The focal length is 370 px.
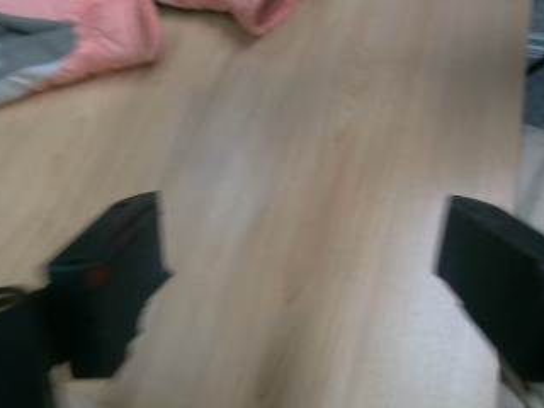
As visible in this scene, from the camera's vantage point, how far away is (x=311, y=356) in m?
0.221

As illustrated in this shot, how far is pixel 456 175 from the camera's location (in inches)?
10.23

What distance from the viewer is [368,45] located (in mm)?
320

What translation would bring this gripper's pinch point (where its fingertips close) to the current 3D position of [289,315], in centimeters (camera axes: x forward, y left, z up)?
(11.9, -0.3, -6.4)

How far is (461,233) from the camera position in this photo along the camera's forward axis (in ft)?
0.277

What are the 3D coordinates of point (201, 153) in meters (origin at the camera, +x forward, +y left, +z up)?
(0.291, 0.056, 0.040)

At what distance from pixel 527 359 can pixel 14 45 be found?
1.357ft

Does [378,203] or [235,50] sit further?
[235,50]

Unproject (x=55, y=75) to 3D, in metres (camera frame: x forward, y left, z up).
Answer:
(0.319, 0.192, 0.113)

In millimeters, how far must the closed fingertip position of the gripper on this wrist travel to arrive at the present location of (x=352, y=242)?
144

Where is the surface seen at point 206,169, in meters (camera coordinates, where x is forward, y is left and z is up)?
(0.284, 0.051, 0.027)

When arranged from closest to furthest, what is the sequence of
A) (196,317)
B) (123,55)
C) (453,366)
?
(453,366), (196,317), (123,55)

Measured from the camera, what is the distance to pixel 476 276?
0.262ft

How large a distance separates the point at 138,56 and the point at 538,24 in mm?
1079

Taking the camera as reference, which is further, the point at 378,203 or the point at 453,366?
the point at 378,203

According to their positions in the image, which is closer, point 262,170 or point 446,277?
point 446,277

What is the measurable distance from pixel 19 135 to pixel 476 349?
388 mm

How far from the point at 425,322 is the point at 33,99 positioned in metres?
0.375

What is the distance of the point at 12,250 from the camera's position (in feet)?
0.897

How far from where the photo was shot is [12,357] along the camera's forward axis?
0.052 metres

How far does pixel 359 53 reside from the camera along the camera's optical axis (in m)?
0.316

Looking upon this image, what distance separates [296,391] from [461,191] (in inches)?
6.72

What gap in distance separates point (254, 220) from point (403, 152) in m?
0.121

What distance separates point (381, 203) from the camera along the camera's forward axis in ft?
0.844

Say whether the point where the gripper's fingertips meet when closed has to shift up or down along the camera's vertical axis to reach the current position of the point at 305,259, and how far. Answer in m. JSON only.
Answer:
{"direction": "down", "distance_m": 0.030}

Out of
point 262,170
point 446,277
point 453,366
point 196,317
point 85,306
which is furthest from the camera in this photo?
point 262,170

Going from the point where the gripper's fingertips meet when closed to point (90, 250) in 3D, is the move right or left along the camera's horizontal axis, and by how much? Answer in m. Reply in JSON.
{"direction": "left", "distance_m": 0.042}
